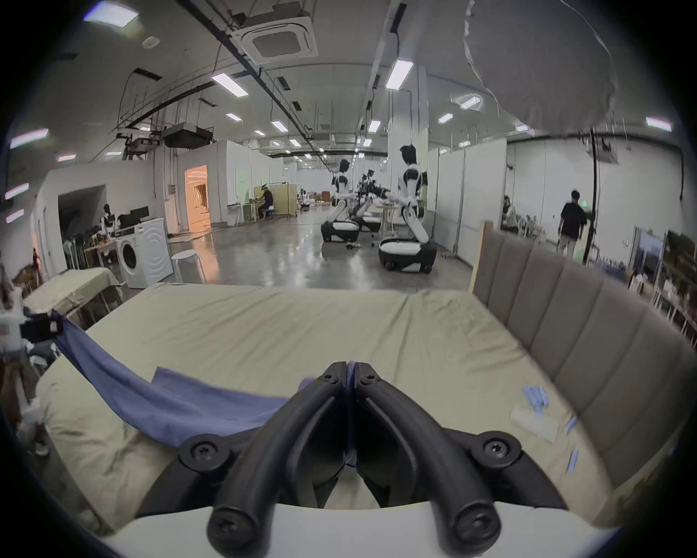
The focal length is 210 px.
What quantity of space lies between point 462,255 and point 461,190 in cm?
104.2

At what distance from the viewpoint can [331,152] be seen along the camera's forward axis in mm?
6942

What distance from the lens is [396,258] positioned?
7.832 feet

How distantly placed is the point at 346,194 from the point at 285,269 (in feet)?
5.935

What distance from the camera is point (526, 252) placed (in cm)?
54.9

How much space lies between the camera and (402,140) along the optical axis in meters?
4.957

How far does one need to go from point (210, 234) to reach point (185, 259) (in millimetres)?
4808

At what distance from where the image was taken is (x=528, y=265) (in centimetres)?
54.0

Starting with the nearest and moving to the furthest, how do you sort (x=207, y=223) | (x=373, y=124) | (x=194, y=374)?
1. (x=194, y=374)
2. (x=373, y=124)
3. (x=207, y=223)

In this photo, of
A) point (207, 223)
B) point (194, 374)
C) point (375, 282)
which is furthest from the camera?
point (207, 223)

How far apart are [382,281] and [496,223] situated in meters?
1.568

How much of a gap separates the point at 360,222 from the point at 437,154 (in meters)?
2.308

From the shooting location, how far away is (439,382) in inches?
17.91

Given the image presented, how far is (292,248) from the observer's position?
370.2cm

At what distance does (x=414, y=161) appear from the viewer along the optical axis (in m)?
2.124

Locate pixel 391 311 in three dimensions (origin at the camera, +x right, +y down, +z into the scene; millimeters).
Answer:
(169, 126, 797)

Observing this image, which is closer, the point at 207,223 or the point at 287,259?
the point at 287,259

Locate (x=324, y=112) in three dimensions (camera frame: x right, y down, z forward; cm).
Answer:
(-91.7, -649.2, 632.3)

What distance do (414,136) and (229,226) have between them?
670.9 centimetres

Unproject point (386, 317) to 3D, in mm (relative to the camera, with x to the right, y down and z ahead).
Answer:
(141, 144, 757)

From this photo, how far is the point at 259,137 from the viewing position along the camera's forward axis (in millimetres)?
6388

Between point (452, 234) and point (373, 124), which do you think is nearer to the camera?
point (452, 234)

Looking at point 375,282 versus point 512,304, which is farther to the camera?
point 375,282
